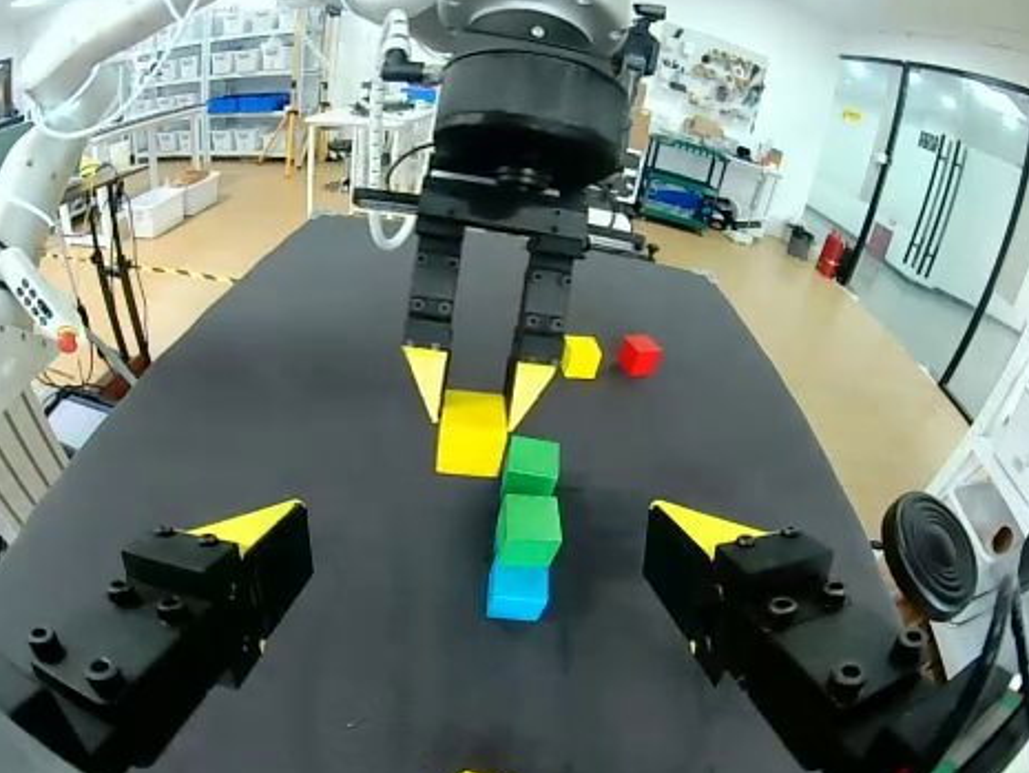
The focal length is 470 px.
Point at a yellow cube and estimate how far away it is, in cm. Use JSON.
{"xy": [472, 437], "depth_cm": 21.5}
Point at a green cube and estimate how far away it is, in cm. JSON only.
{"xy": [527, 532], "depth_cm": 22.7}
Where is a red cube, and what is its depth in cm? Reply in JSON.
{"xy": [640, 355], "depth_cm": 45.6}
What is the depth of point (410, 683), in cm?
19.6
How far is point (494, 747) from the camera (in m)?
0.170
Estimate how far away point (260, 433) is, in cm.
32.7
